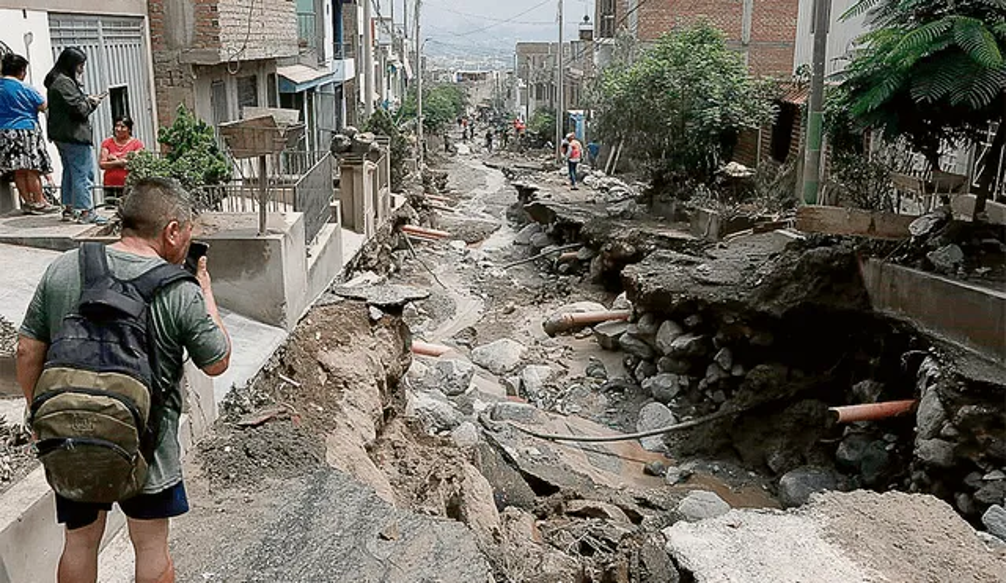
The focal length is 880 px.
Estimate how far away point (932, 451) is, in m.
8.609
